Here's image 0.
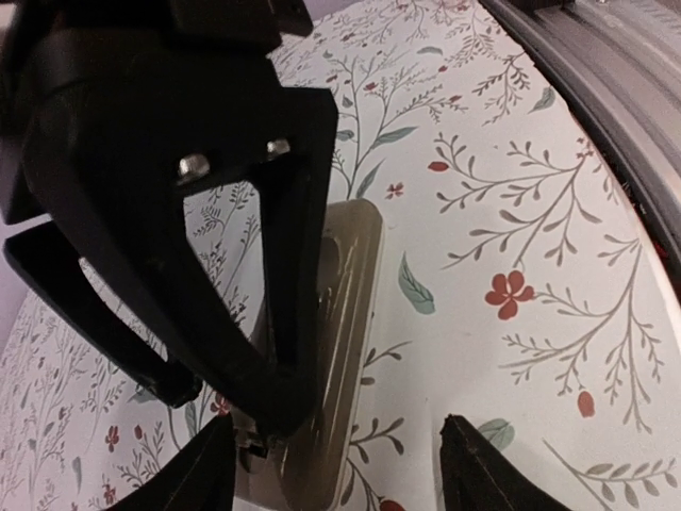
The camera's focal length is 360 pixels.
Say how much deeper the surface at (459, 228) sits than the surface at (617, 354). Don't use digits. six centimetres
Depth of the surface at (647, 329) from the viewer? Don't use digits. nine centimetres
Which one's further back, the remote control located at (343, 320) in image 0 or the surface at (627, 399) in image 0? the remote control located at (343, 320) in image 0
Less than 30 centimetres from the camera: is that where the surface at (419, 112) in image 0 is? yes
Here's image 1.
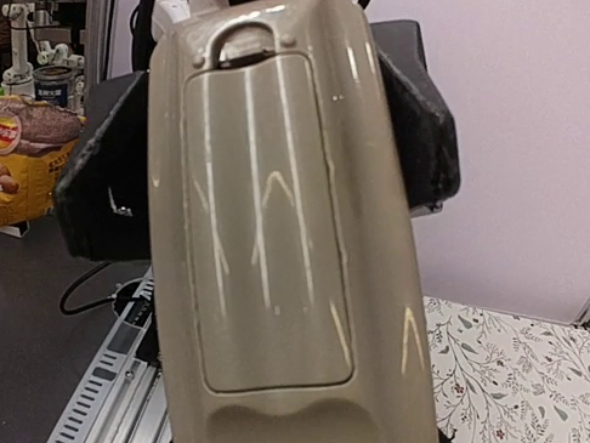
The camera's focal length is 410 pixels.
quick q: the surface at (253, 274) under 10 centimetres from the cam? yes
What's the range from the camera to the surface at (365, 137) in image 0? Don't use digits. twenty-two centimetres
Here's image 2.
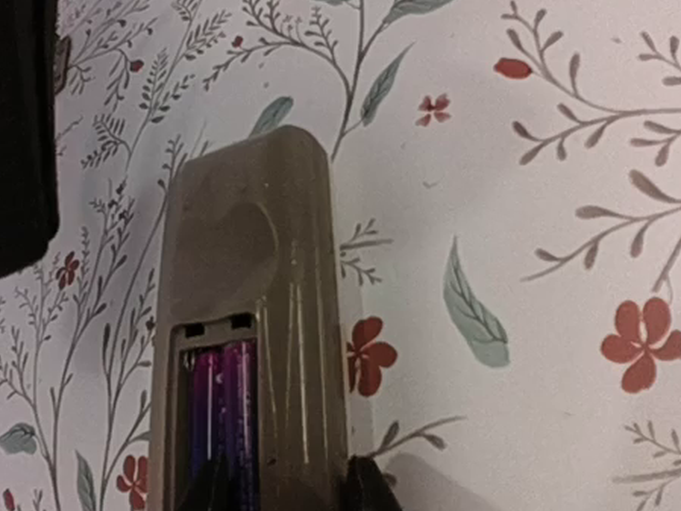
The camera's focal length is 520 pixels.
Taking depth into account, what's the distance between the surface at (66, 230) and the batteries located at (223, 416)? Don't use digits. thirteen centimetres
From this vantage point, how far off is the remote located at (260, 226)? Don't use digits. twelve centimetres
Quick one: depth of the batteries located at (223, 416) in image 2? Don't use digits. ten centimetres
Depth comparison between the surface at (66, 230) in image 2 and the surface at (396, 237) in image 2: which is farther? the surface at (66, 230) in image 2
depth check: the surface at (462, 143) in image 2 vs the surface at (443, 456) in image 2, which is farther the surface at (462, 143) in image 2
